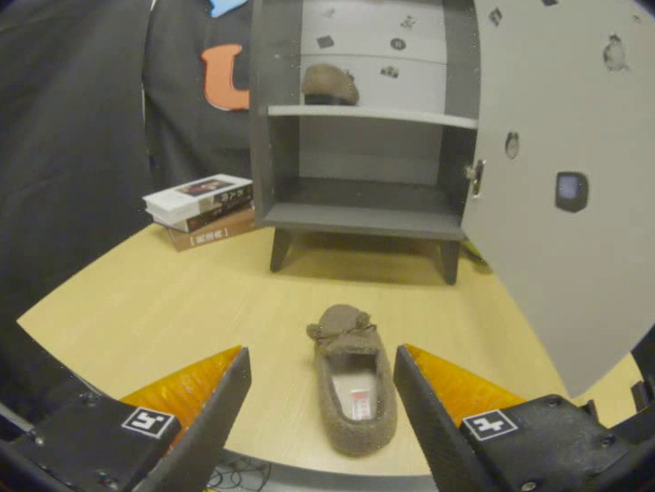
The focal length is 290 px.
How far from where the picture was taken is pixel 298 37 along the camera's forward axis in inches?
18.78

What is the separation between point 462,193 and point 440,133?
233 millimetres

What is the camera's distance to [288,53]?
447 millimetres

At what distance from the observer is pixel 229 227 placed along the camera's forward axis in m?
0.70

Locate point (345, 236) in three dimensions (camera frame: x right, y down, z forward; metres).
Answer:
(0.043, -0.026, 0.705)

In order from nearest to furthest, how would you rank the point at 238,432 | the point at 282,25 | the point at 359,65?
the point at 238,432, the point at 282,25, the point at 359,65

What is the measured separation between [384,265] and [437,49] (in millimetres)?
607

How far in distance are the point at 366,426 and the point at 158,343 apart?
0.31m

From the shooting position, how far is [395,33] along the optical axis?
0.49 meters

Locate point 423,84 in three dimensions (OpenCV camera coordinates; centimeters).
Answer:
(22.8, -43.0, 54.9)

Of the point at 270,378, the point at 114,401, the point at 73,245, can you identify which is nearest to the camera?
the point at 114,401

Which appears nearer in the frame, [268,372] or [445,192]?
[268,372]

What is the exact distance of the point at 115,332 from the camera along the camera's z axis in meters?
0.34

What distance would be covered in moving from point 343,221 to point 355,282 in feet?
0.48

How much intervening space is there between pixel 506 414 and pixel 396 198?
547mm

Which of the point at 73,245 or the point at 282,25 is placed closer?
the point at 282,25

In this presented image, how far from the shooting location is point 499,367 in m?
0.33

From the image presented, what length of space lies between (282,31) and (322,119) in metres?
0.28

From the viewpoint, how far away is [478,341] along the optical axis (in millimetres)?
390

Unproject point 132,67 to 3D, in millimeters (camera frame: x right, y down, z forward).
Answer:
(-696, -728, 648)

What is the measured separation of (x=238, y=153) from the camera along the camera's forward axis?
86.6 centimetres

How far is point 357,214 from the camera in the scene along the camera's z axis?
502 millimetres
